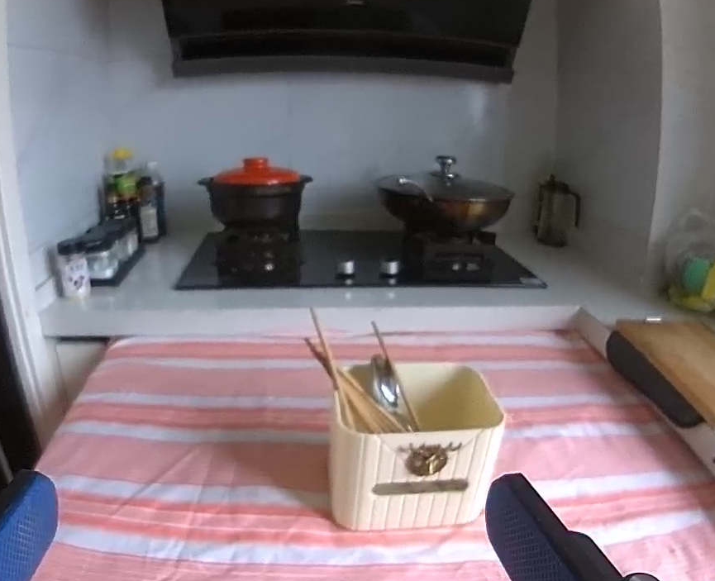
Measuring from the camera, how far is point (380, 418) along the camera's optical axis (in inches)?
19.72

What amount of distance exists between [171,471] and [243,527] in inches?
4.88

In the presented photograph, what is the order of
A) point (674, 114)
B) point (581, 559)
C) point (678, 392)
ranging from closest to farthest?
point (581, 559) → point (678, 392) → point (674, 114)

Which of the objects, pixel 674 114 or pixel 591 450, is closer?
pixel 591 450

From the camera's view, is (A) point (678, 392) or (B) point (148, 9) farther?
(B) point (148, 9)

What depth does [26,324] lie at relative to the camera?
75.3cm

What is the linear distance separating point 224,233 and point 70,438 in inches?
24.09

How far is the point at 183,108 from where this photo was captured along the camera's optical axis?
48.85 inches

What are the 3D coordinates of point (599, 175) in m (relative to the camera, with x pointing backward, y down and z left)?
(-1.182, -0.296, -0.625)

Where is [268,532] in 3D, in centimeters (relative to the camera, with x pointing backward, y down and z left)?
(-45.7, 23.7, 8.2)

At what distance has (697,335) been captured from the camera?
776 millimetres

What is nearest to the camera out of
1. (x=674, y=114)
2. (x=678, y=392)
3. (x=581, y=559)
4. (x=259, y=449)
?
(x=581, y=559)

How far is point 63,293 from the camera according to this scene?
34.03 inches

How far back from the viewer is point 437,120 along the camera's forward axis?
1345mm

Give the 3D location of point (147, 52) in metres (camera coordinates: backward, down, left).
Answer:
(-1.170, -0.646, 0.527)

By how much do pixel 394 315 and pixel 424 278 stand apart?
0.161m

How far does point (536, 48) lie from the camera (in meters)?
1.302

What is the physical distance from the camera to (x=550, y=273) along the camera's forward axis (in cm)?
110.4

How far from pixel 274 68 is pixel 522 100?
0.700m

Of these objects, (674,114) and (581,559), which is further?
(674,114)

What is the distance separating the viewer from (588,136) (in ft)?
4.000

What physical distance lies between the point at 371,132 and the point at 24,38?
2.924ft

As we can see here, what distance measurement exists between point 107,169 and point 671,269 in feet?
4.437
